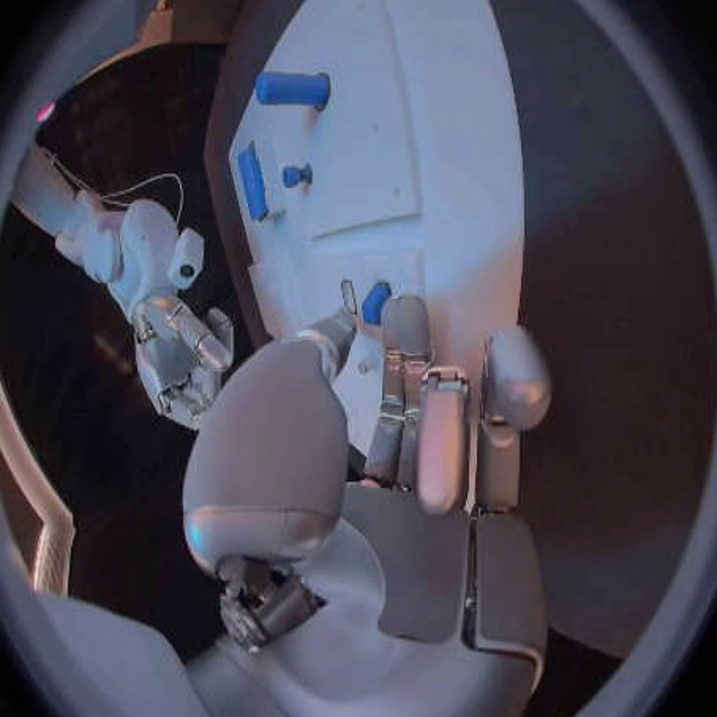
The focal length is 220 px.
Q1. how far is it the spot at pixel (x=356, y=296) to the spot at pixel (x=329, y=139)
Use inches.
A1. 4 in

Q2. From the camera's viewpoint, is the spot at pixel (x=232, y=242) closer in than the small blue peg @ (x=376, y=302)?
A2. no

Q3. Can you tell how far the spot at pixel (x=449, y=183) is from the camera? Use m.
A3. 0.08 m

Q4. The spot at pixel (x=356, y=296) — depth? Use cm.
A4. 15 cm

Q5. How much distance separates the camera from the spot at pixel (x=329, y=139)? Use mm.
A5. 109 mm

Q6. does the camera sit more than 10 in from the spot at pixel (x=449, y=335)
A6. no

